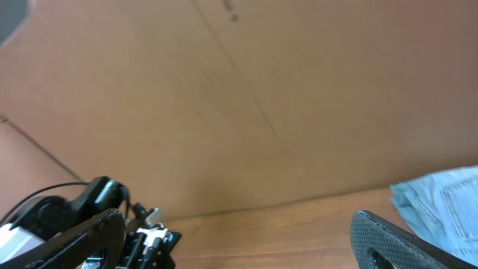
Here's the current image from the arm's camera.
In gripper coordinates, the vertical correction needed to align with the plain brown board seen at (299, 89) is 2.0 inches down.
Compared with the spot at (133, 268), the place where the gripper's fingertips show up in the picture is higher.
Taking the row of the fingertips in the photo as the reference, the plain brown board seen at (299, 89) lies above it.
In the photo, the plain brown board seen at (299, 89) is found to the right of the gripper.
